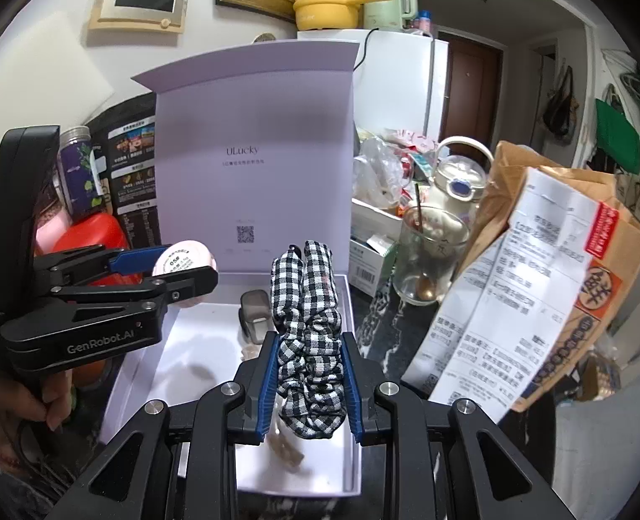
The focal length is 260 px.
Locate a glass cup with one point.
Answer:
(428, 253)

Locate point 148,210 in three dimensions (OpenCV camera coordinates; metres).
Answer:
(-0.210, -0.063, 0.263)

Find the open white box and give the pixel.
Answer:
(352, 320)

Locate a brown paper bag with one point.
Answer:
(626, 248)

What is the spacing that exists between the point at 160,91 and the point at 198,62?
0.07 meters

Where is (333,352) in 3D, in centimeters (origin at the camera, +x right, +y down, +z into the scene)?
(0.6, 3.9, 10.4)

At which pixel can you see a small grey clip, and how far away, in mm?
[254, 312], 255 mm

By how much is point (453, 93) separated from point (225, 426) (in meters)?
3.83

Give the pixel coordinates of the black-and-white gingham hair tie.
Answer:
(309, 320)

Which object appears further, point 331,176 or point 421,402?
point 331,176

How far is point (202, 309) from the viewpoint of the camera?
1.000ft

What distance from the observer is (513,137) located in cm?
217.3

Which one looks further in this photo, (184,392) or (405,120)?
(405,120)

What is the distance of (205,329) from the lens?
282 mm

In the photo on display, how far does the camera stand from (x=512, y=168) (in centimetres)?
14.0

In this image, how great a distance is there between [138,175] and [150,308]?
246 millimetres

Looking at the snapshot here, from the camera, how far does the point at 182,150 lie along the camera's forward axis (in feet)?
0.77

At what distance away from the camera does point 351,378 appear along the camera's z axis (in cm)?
8.5

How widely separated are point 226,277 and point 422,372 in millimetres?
232

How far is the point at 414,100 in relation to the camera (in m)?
0.68

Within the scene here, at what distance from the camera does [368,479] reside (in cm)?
16.3

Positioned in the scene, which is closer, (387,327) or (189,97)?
(189,97)
